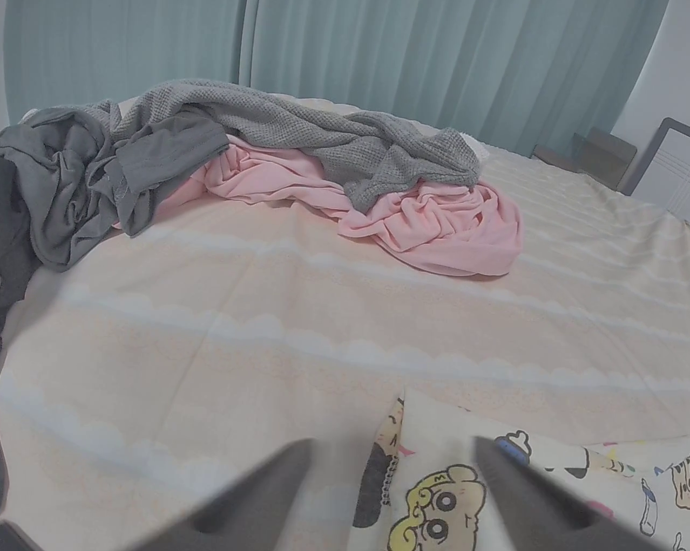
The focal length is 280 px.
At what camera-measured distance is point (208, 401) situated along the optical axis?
11.7 centimetres

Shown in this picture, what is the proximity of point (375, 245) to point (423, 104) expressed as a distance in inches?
43.18

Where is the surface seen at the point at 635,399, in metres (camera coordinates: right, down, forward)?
(0.220, 0.093, 0.129)

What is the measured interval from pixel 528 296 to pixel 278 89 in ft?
3.964

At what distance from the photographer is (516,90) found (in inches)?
37.42

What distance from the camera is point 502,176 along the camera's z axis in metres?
0.523

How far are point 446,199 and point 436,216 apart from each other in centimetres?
1.9

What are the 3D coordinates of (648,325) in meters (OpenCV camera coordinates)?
(0.348, 0.051, 0.204)

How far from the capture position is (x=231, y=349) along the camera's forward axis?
0.141 m

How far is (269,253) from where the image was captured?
0.206m

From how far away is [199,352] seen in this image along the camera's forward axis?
137 mm

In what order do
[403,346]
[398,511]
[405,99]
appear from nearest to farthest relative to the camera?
[398,511], [403,346], [405,99]

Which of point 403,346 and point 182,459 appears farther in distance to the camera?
point 403,346

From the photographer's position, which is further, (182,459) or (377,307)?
(377,307)

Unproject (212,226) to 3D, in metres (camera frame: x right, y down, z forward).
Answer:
(-0.111, -0.042, 0.226)

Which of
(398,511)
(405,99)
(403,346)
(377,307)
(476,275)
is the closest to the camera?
(398,511)

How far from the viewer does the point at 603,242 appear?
36.2 cm

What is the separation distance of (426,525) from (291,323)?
0.121m

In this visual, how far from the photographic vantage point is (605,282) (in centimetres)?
25.8

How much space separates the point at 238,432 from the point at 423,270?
0.169 metres

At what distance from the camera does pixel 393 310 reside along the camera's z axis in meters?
0.177

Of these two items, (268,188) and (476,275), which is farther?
(268,188)

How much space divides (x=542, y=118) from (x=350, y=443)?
1.561 m
